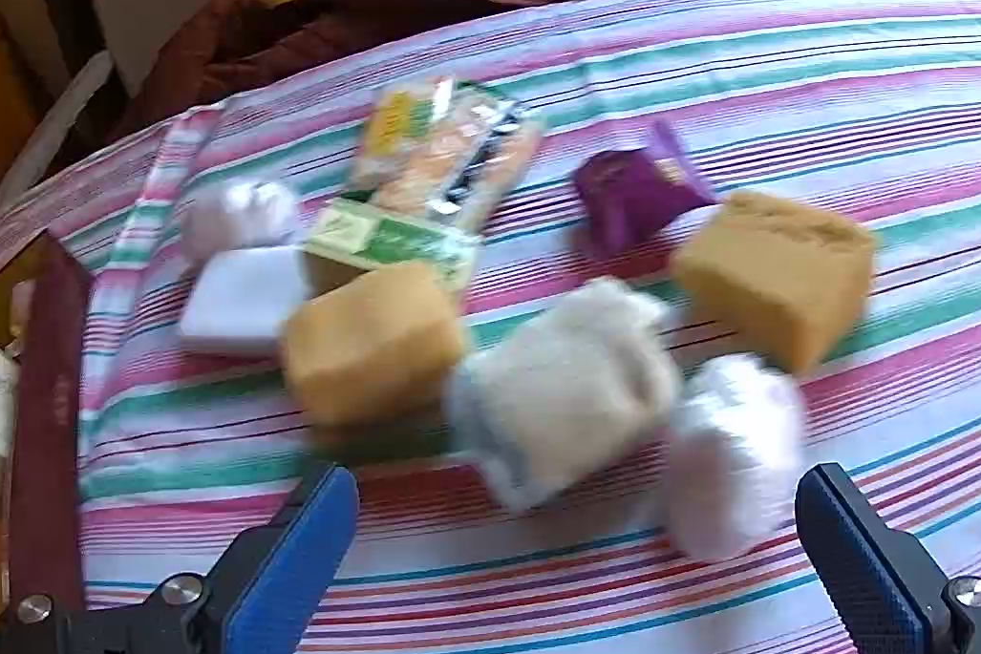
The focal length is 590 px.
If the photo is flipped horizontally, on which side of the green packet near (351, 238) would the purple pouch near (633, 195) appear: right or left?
left

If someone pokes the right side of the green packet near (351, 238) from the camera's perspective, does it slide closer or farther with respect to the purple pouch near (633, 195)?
farther

